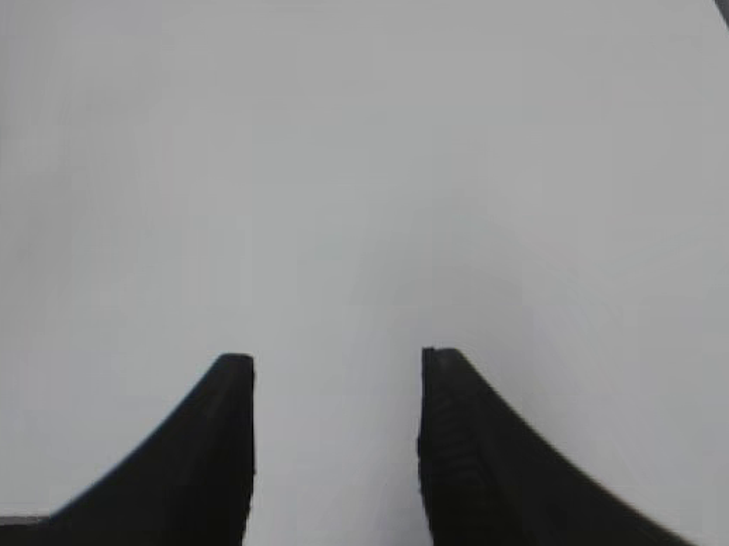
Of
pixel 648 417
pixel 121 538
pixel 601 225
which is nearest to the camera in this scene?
pixel 121 538

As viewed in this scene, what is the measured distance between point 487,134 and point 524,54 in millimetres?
85

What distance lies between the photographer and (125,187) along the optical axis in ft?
1.501

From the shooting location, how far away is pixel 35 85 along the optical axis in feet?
1.698

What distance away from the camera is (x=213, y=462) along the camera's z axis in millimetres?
88

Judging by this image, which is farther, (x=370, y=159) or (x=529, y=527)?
(x=370, y=159)

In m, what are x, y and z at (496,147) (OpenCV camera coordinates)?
(0.087, -0.084, 0.459)

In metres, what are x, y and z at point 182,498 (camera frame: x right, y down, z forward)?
(-0.020, 0.025, 0.076)

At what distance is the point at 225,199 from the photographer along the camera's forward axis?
44.8cm

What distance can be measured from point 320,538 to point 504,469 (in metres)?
0.272

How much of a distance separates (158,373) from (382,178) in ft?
0.608

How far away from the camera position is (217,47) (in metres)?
0.530

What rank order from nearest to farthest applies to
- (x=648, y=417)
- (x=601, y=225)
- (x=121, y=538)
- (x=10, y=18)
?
(x=121, y=538)
(x=648, y=417)
(x=601, y=225)
(x=10, y=18)

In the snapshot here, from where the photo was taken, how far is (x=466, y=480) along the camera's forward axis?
9.0 centimetres

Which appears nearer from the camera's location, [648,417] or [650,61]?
[648,417]

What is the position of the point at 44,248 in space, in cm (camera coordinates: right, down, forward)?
(-20.3, -1.6, 43.4)

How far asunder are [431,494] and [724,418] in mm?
295

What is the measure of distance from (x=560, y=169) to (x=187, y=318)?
0.822 feet

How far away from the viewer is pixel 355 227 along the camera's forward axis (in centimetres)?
42.9

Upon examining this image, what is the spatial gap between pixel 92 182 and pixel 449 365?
40.9 cm

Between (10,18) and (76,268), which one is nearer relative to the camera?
(76,268)

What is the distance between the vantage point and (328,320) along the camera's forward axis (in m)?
0.395

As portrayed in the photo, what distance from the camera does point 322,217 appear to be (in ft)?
1.427
